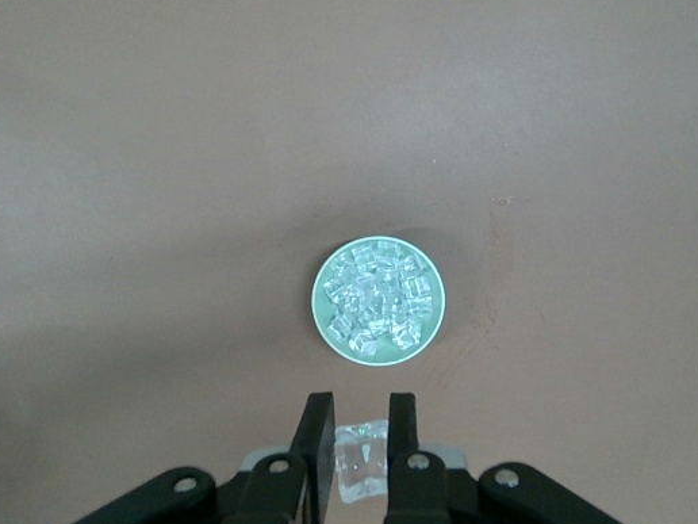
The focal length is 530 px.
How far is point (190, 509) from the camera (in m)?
0.103
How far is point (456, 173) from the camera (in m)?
0.566
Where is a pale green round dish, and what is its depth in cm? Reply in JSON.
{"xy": [387, 356], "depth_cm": 54.8}
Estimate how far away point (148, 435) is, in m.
0.597
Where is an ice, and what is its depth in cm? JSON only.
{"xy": [360, 444], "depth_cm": 17.1}
